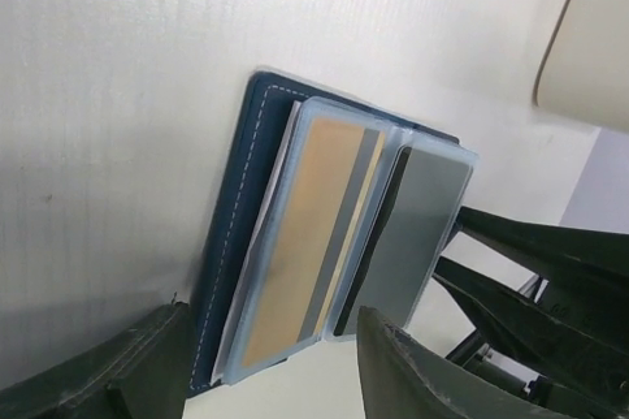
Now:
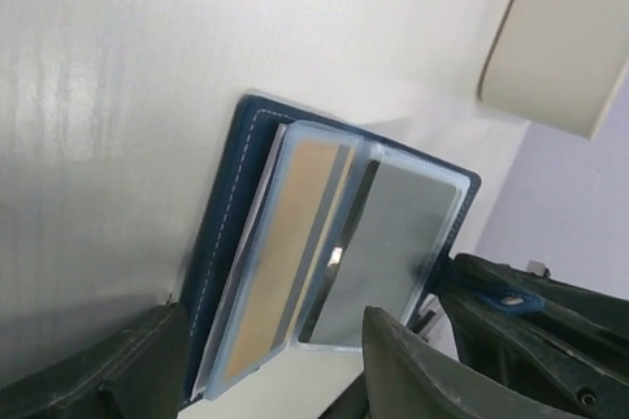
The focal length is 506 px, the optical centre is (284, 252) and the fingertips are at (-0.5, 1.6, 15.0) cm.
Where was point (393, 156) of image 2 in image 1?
[424, 142]
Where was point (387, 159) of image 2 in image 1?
[419, 145]
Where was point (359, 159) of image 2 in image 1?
[389, 146]
